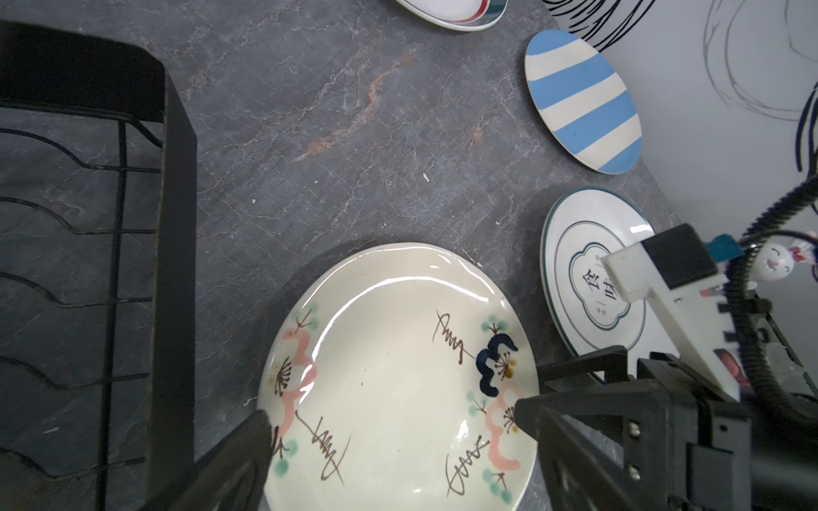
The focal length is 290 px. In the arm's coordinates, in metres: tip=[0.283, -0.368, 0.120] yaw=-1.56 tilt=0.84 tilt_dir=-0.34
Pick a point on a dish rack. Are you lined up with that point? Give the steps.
Dish rack: pixel (75, 77)
Going straight down, the gripper lands at: (345, 390)
Gap right in the picture ≈ -0.148 m
Gap up in the picture ≈ 0.146 m
Picture right, in the arm's axes = (cos(yaw), sin(yaw)) = (cos(-1.56), sin(-1.56)) = (0.011, -1.000)
Picture up, in the arm's axes = (-sin(yaw), cos(yaw)) = (1.000, 0.011)
Move = gap right × picture right + gap up × picture up = -0.148 × (0.011, -1.000) + 0.146 × (1.000, 0.011) = (0.144, 0.150) m
Target = tip + move = (0.283, -0.368) + (0.144, 0.150) = (0.427, -0.218) m
Length of the move = √(0.144² + 0.150²) = 0.208 m
Lined up (within 0.02 m)? 0.208 ≥ 0.02, so no
